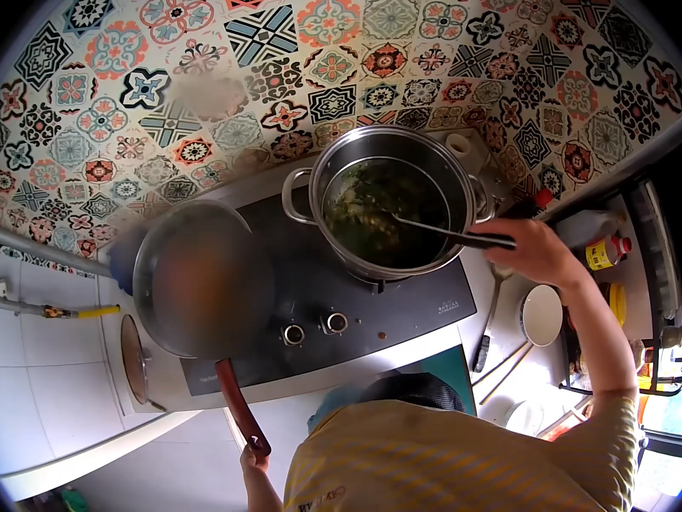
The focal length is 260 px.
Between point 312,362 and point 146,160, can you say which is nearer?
point 146,160

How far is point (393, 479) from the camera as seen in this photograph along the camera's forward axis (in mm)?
187

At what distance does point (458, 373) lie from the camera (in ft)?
1.765

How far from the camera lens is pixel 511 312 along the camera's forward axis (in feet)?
1.830

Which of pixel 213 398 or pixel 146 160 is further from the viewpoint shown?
pixel 213 398

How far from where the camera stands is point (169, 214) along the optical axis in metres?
0.498

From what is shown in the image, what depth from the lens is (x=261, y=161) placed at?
22.96 inches

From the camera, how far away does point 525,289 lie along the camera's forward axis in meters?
0.573

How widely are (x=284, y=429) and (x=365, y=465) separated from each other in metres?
1.259

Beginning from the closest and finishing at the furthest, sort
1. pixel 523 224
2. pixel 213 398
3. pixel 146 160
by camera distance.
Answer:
pixel 523 224 < pixel 146 160 < pixel 213 398

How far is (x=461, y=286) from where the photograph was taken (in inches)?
22.68

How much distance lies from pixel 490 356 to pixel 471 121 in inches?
25.19

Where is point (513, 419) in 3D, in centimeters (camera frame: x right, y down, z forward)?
(47.1, 43.5, 49.3)

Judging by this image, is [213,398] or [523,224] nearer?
[523,224]

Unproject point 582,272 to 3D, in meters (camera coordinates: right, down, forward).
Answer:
(0.252, 0.013, 0.186)

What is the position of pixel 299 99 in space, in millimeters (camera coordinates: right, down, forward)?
(-79, -303, 438)

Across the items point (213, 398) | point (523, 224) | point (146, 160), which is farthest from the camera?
point (213, 398)

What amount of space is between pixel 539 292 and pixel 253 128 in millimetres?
759

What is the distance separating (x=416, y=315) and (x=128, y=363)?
786mm

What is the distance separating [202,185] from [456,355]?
745 mm

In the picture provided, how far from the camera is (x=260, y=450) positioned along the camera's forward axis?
0.333 m

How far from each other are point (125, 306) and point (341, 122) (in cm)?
78.2

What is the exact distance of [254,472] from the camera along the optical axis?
39.8cm
